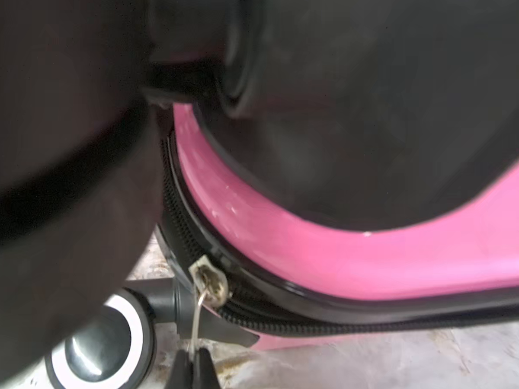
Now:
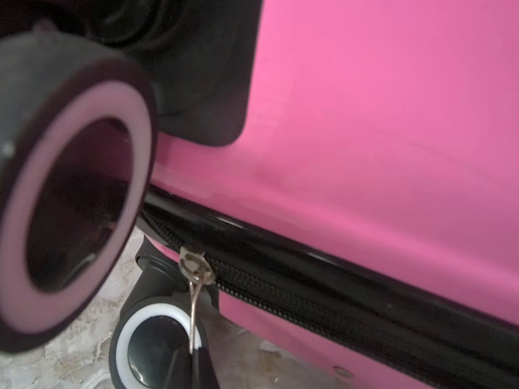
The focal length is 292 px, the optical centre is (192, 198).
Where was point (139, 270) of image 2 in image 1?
hidden
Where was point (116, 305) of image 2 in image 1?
hidden
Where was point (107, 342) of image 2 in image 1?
hidden
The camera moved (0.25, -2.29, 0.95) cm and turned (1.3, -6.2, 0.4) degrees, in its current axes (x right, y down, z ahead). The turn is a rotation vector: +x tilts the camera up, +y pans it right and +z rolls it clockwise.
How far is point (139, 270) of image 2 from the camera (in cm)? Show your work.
Match in image 1: hidden, so can't triangulate
Depth by eye: about 23.5 cm
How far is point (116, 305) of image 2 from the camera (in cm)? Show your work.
Match in image 1: hidden, so can't triangulate
Depth by eye: about 22.1 cm
